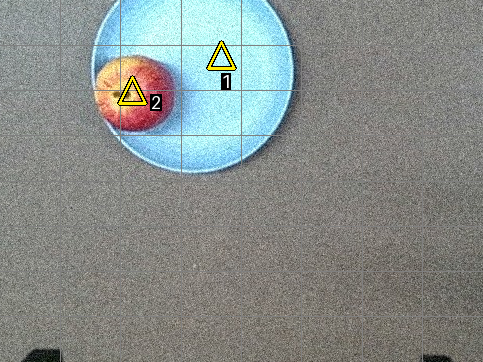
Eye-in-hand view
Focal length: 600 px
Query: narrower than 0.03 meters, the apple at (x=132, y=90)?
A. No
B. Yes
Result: A
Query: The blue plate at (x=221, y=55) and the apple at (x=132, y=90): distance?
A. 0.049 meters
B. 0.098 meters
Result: B
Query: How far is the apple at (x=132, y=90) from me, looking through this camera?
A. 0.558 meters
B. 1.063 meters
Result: A
